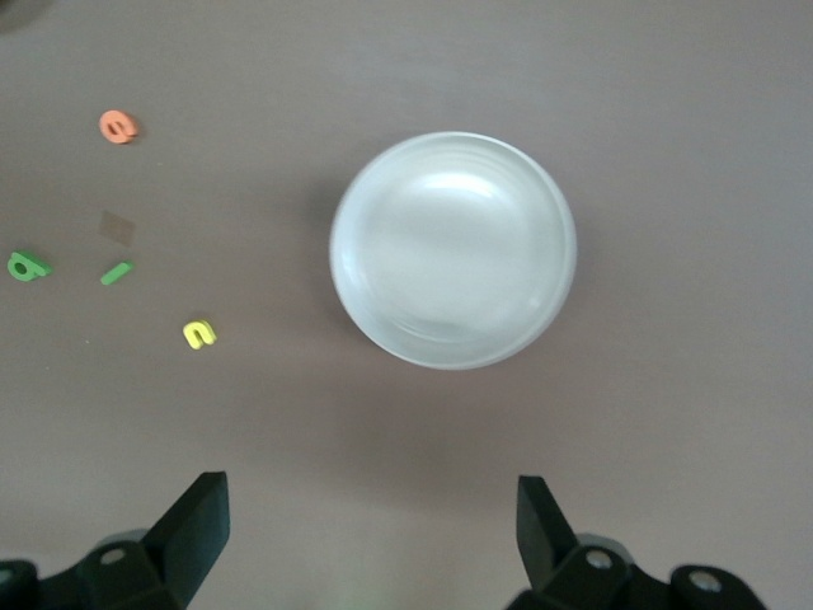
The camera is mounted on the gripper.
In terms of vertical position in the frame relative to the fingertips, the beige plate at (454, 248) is further up.
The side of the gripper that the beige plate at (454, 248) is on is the right.
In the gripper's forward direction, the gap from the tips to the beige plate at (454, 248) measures 10.6 in.
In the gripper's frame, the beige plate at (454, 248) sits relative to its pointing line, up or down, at 3.1 in up.
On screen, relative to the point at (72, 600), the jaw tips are higher.
